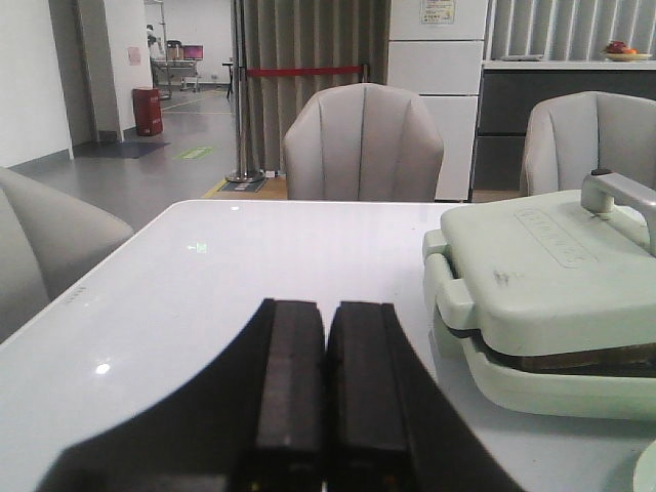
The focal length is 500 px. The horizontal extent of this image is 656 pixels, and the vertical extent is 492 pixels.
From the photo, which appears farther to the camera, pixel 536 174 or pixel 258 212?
pixel 536 174

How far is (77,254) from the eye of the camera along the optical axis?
2.353ft

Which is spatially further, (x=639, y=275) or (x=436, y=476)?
(x=639, y=275)

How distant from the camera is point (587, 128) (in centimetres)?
133.4

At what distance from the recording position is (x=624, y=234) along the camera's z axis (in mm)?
411

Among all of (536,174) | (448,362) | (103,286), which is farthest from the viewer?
(536,174)

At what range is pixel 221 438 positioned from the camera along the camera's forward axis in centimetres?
6.7

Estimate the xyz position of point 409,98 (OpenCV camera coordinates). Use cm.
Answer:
(25.2, -38.9, 157.5)

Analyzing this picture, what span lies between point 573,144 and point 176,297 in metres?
1.14

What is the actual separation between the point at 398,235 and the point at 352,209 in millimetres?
146

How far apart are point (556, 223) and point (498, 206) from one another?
0.264 feet

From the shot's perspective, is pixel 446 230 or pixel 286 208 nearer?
pixel 446 230

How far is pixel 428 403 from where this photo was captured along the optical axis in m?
0.08

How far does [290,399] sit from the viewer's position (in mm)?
81

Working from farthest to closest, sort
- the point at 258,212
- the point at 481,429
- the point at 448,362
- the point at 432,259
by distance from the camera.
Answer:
the point at 258,212 > the point at 432,259 > the point at 448,362 > the point at 481,429

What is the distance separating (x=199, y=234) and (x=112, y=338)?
0.29 m

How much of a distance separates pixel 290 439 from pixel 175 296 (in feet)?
1.79

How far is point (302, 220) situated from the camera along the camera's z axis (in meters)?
0.84

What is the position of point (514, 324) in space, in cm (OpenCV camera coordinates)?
(12.3, 6.7, 33.7)

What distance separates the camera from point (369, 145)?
162.3 centimetres

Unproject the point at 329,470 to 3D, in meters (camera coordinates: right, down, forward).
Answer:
(0.000, 0.035, 0.072)

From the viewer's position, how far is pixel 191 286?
0.61 meters

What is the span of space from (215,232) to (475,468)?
0.75 metres
